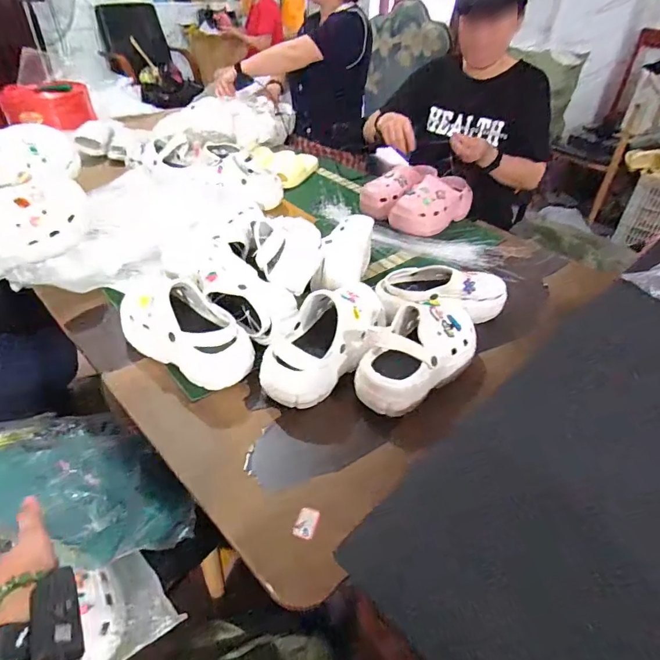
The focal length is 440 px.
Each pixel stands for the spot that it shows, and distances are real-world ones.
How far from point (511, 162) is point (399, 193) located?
0.337m

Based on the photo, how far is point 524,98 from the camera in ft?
3.821

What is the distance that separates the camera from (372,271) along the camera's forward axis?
97.0 centimetres

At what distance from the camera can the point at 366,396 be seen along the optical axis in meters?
0.626

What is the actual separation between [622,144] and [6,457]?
2770mm

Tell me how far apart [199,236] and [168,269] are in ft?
0.321

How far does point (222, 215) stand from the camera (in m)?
0.903

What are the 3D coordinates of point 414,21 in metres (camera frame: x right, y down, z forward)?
(0.331, -1.208, 1.741)

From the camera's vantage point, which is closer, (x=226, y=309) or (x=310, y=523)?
(x=310, y=523)

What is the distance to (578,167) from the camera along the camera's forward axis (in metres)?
2.452

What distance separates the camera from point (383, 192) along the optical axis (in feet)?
3.619

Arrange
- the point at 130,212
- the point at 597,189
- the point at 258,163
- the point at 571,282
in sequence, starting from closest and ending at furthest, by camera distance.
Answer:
1. the point at 571,282
2. the point at 130,212
3. the point at 258,163
4. the point at 597,189

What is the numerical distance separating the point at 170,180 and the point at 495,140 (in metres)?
0.873

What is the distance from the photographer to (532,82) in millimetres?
1140

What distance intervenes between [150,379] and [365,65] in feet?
4.715

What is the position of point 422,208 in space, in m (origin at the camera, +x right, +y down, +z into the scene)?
(0.218, -0.286, 1.050)

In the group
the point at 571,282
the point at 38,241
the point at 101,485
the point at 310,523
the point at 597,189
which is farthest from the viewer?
the point at 597,189

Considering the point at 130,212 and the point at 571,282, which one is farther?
the point at 130,212

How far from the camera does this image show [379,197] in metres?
1.102

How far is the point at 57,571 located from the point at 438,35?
6.932ft

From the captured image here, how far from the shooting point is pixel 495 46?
3.641 feet

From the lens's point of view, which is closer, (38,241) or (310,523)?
(310,523)

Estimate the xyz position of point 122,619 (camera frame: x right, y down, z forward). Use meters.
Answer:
(-0.285, 0.398, 0.612)
